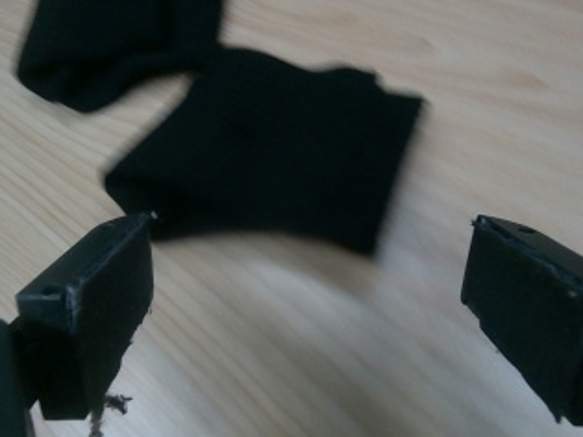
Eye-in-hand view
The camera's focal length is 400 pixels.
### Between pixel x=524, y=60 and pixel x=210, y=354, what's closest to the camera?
Pixel x=210, y=354.

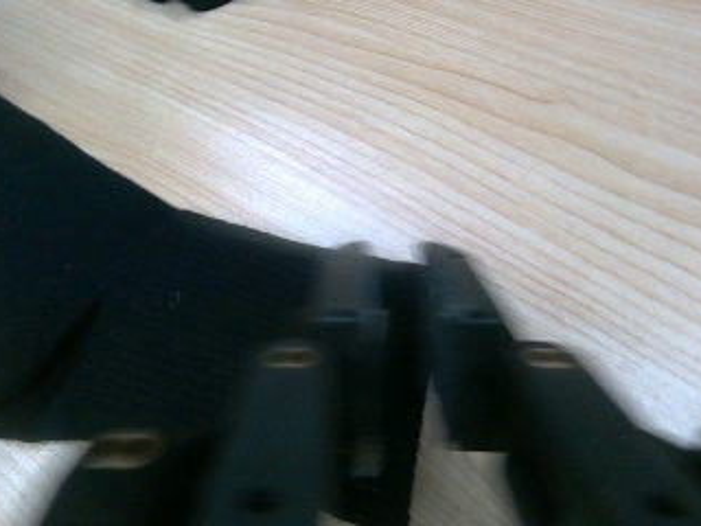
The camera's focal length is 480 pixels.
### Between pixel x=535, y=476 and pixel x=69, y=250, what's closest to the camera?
Pixel x=535, y=476.

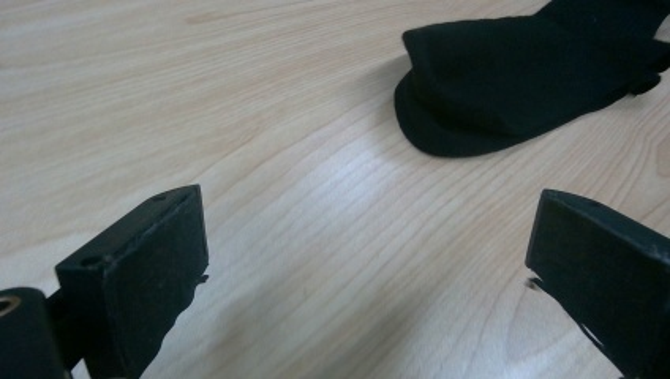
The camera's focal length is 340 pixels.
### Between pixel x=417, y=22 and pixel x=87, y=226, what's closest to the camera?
Pixel x=87, y=226.

